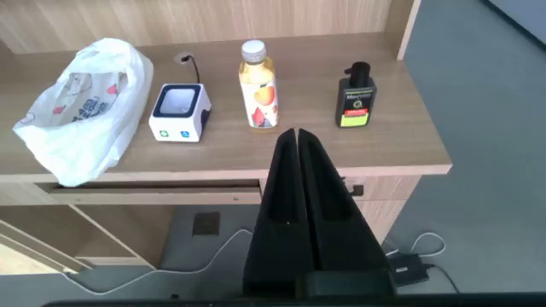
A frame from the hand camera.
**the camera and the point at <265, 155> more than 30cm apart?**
yes

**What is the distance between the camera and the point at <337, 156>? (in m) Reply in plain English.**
From where the picture was taken, the point at <337, 156> is about 0.527m away.

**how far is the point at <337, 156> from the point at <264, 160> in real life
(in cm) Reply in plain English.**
Measured point to point, the point at <264, 160> and the point at <337, 156> are 13.8cm apart.

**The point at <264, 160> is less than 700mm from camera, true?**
yes

